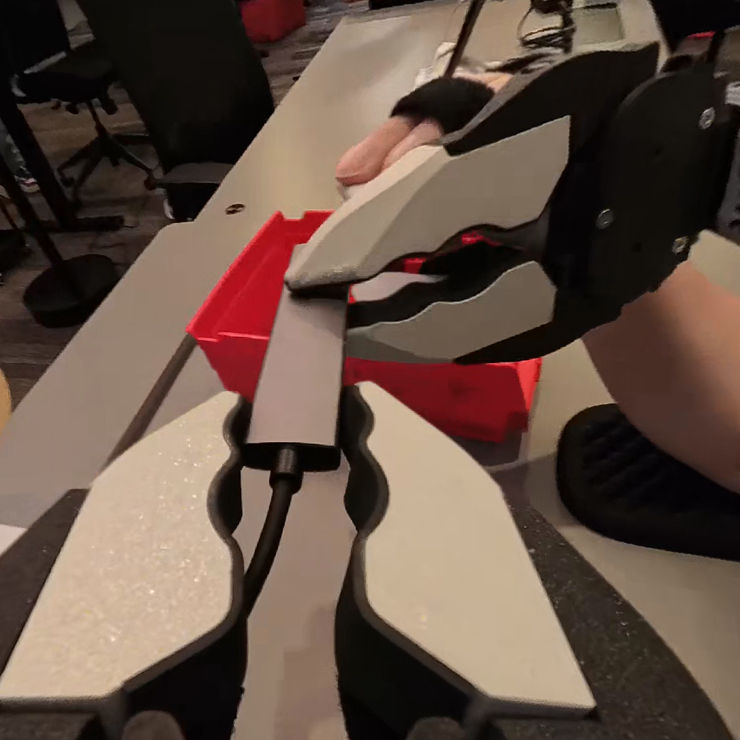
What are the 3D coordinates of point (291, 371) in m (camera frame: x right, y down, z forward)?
(-0.020, 0.001, 0.136)

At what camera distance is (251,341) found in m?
0.463

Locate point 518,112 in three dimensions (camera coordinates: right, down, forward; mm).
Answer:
(39, -69, 168)

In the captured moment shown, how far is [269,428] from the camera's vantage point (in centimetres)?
11.9

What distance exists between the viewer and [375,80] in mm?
1315

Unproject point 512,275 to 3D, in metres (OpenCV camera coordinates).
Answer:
(0.044, -0.029, 0.191)

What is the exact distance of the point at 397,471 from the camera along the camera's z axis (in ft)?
0.323

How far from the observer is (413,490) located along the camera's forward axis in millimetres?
94

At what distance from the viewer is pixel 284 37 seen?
4446 millimetres

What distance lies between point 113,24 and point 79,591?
149.1 centimetres

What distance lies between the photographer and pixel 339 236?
0.162m

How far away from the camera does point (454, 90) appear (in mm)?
201

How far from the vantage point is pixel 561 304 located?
0.208 metres
